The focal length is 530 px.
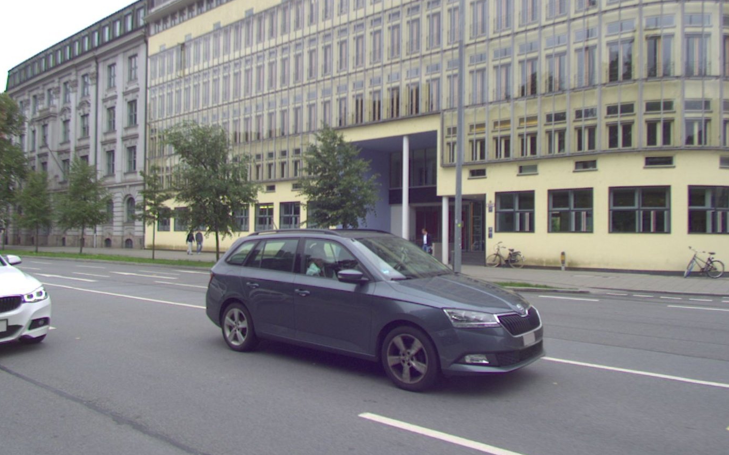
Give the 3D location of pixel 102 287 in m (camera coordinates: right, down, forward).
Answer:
(-6.98, 1.57, 13.74)

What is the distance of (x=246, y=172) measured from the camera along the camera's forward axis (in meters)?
25.8

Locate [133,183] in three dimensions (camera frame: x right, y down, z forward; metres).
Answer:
(-20.84, -3.90, 46.55)

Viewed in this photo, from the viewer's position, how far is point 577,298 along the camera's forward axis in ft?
46.4

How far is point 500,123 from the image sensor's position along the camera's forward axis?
26.1 m

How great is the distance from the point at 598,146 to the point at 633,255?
7724 millimetres

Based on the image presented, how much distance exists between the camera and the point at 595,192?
77.6 ft

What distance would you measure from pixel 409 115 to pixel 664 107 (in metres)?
11.7

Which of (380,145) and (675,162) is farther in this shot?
(380,145)

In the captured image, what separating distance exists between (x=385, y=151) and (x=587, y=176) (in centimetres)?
1456

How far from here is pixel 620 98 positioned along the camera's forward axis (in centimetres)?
2301

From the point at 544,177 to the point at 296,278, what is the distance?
21.2 meters

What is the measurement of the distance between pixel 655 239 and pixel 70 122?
5459 cm

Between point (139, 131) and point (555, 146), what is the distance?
3653 cm

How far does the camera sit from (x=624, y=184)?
2301 centimetres

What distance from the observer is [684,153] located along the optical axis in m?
22.5

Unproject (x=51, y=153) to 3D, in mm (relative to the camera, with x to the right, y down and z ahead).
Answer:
(-34473, -7896, 56336)

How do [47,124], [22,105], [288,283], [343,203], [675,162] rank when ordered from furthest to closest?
[22,105]
[47,124]
[675,162]
[343,203]
[288,283]

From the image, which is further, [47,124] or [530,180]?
[47,124]

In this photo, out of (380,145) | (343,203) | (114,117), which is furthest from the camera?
(114,117)

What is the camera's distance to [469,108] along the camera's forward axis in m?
27.3

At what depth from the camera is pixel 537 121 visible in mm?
24967

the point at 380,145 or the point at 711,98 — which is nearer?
the point at 711,98
